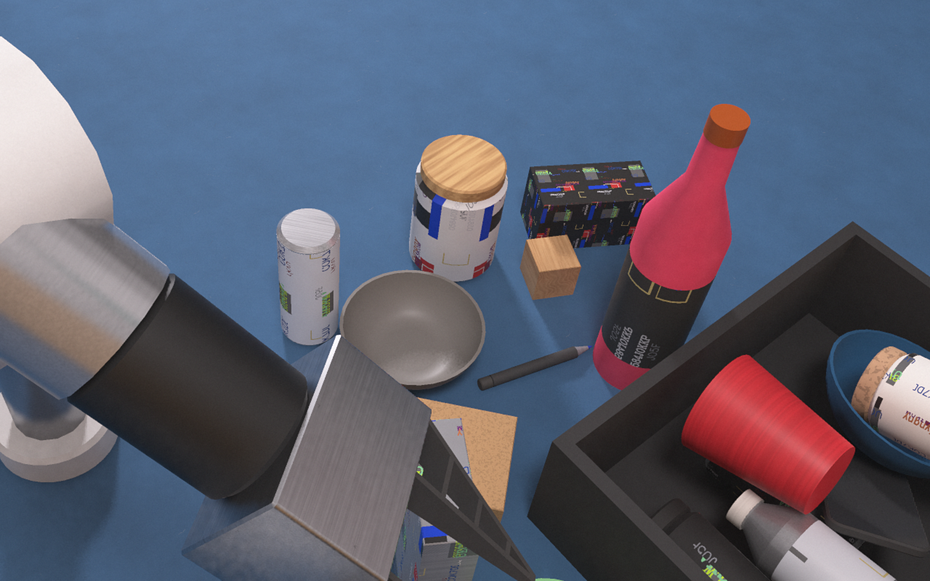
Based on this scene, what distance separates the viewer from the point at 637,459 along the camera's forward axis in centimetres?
87.0

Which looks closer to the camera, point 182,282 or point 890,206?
point 182,282

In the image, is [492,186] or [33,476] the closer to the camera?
[33,476]

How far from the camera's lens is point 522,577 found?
432 mm

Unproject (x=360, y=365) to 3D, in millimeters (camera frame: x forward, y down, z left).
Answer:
(376, 29, 40)

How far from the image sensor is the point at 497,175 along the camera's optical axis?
908 mm

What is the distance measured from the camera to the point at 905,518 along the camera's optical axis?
0.768 m

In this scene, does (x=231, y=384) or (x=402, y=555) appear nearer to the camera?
(x=231, y=384)

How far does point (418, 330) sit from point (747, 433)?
1.087 ft

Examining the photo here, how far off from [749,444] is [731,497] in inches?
5.39

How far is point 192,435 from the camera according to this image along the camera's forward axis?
1.068 feet

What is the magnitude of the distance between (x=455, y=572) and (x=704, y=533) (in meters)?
0.226

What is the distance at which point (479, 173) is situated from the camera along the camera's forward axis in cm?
90.7

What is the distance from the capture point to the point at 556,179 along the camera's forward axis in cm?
99.9

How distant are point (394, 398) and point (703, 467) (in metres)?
0.557

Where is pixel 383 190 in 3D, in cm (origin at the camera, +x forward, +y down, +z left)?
(105.7, -10.7, 8.8)

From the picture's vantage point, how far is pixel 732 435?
74.3 cm
